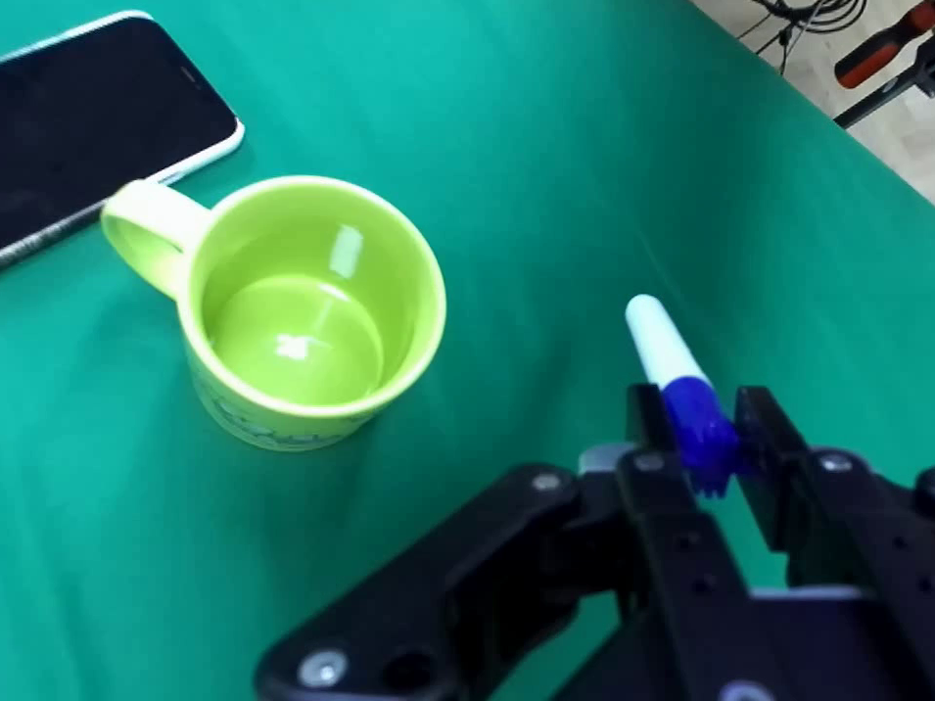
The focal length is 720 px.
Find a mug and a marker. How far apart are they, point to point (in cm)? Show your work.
Mug: pixel (386, 279), depth ≈ 29.3 cm
Marker: pixel (663, 339), depth ≈ 20.4 cm
Gap across the image ≈ 10.5 cm
Depth gap = 29.3 − 20.4 = 8.9 cm
Distance = √(gap across the image² + depth gap²) = √(10.5² + 8.9²) = 13.8 cm
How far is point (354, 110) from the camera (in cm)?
36.4
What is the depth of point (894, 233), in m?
0.526
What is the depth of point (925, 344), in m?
0.511
